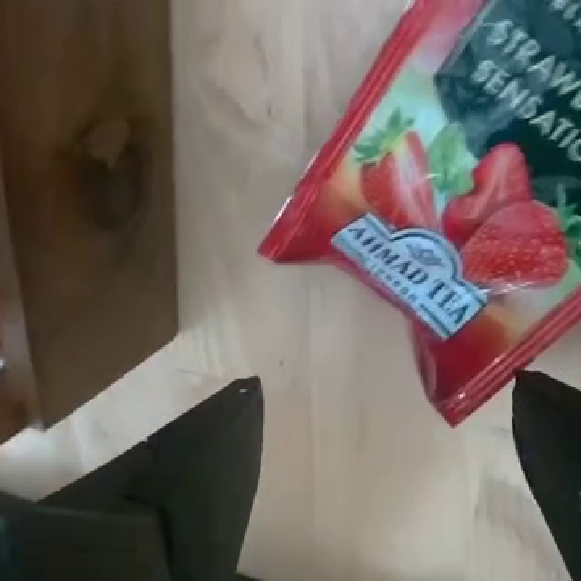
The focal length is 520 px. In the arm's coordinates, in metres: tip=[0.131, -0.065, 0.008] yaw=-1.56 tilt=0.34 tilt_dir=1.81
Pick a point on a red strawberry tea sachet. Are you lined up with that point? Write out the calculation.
Red strawberry tea sachet: pixel (523, 192)
Where the gripper would land: (406, 338)
Gap right in the picture ≈ 0.022 m
Gap up in the picture ≈ 0.039 m
Picture right, in the arm's axes = (cos(yaw), sin(yaw)) = (cos(-1.56), sin(-1.56)) = (0.011, -1.000)
Picture up, in the arm's axes = (-sin(yaw), cos(yaw)) = (1.000, 0.011)
Move = gap right × picture right + gap up × picture up = 0.022 × (0.011, -1.000) + 0.039 × (1.000, 0.011) = (0.039, -0.022) m
Target = tip + move = (0.131, -0.065) + (0.039, -0.022) = (0.170, -0.087) m
Length of the move = √(0.039² + (-0.022)²) = 0.045 m
Lined up (within 0.02 m)? 0.045 ≥ 0.02, so no
